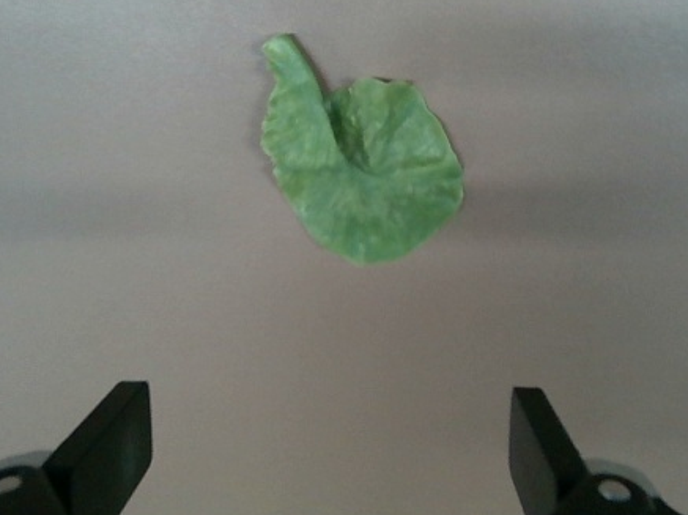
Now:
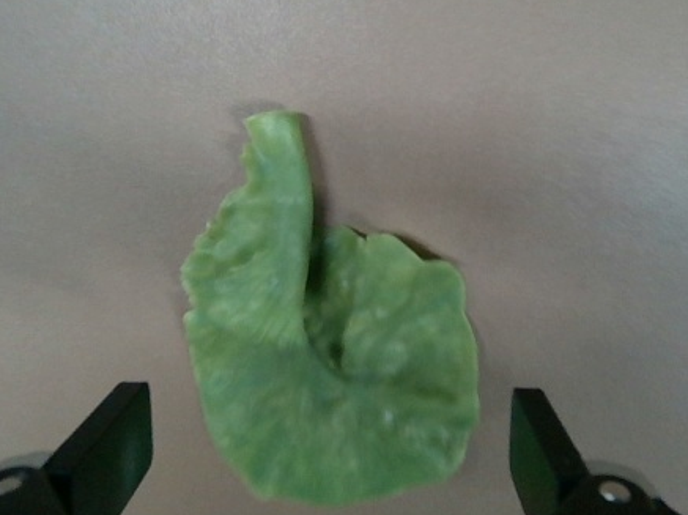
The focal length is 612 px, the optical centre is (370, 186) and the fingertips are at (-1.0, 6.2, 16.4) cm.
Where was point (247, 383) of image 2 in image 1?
[323, 199]
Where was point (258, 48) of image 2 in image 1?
[252, 7]
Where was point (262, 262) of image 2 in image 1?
[302, 121]
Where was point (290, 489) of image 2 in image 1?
[372, 254]
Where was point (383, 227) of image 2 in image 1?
[360, 77]
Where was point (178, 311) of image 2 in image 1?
[268, 172]
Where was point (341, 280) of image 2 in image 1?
[349, 117]
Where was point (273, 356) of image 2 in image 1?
[330, 175]
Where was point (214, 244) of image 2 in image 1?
[273, 123]
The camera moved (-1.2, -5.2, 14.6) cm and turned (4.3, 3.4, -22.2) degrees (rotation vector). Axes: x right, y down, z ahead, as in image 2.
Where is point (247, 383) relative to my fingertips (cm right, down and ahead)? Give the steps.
Same point in image 1: (323, 199)
Lens distortion: small
Without the rotation = (323, 199) rotated by (-4.3, -3.4, 22.2) degrees = (277, 218)
Shift in y = 218 - 383 = -165 px
Pixels from centre = 218 - 186 = 32 px
Depth = (focal length * move down - pixels from centre * move ahead) / shift = (612 * (-5.2) - 32 * 14.6) / (-165) = (-3182.4 - 467.2) / (-165) = -3649.6 / (-165) = 22.1 cm
Right of the camera = (x - centre x) * depth / focal length = (247 - 370) * 22.1 / 612 = -4.4 cm
Down from the camera = (y - centre y) * depth / focal length = (383 - 186) * 22.1 / 612 = 7.1 cm
Offset = (right, down, depth) - fingertips = (-4.4, 7.1, 22.1) - (-1.0, 6.2, 16.4) = (-3.4, 0.9, 5.7) cm
Between the fingers? no
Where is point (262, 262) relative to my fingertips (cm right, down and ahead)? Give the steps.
Same point in image 1: (302, 121)
Lens distortion: small
Without the rotation = (302, 121) rotated by (-4.3, -3.4, 22.2) degrees = (287, 138)
Shift in y = 138 - 262 = -124 px
Pixels from centre = 138 - 186 = -48 px
Depth = (focal length * move down - pixels from centre * move ahead) / shift = (612 * (-5.2) - (-48) * 14.6) / (-124) = (-3182.4 - (-700.8)) / (-124) = -2481.6 / (-124) = 20.0 cm
Right of the camera = (x - centre x) * depth / focal length = (262 - 370) * 20.0 / 612 = -3.5 cm
Down from the camera = (y - centre y) * depth / focal length = (262 - 186) * 20.0 / 612 = 2.5 cm
Offset = (right, down, depth) - fingertips = (-3.5, 2.5, 20.0) - (-1.0, 6.2, 16.4) = (-2.5, -3.7, 3.6) cm
Between the fingers? no
